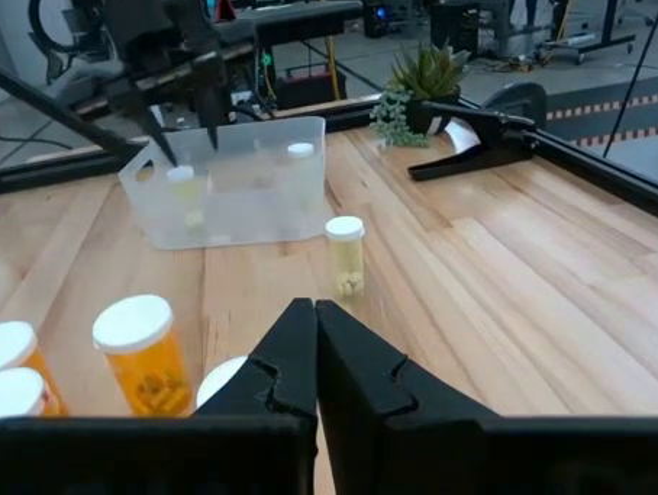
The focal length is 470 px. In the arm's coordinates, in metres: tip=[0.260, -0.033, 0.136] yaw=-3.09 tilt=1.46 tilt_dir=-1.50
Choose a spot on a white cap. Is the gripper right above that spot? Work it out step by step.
White cap: pixel (134, 322)
Where the gripper would land: below the picture
Gap right in the picture ≈ -0.103 m
Gap up in the picture ≈ 0.125 m
Picture right, in the arm's axes = (cos(yaw), sin(yaw)) = (cos(-3.09), sin(-3.09)) = (-0.999, -0.052)
Picture up, in the arm's axes = (-sin(yaw), cos(yaw)) = (0.052, -0.999)
Move = gap right × picture right + gap up × picture up = -0.103 × (-0.999, -0.052) + 0.125 × (0.052, -0.999) = (0.109, -0.120) m
Target = tip + move = (0.260, -0.033) + (0.109, -0.120) = (0.369, -0.153) m
Length of the move = √(0.109² + (-0.120)²) = 0.162 m
Lined up (within 0.02 m)? 0.162 ≥ 0.02, so no
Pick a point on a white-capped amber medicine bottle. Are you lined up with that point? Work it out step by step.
White-capped amber medicine bottle: pixel (345, 227)
Where the gripper would land: below the picture
Gap right in the picture ≈ 0.029 m
Gap up in the picture ≈ 0.216 m
Picture right, in the arm's axes = (cos(yaw), sin(yaw)) = (cos(-3.09), sin(-3.09)) = (-0.999, -0.052)
Picture up, in the arm's axes = (-sin(yaw), cos(yaw)) = (0.052, -0.999)
Move = gap right × picture right + gap up × picture up = 0.029 × (-0.999, -0.052) + 0.216 × (0.052, -0.999) = (-0.018, -0.217) m
Target = tip + move = (0.260, -0.033) + (-0.018, -0.217) = (0.242, -0.250) m
Length of the move = √((-0.018)² + (-0.217)²) = 0.218 m
Lined up (within 0.02 m)? 0.218 ≥ 0.02, so no
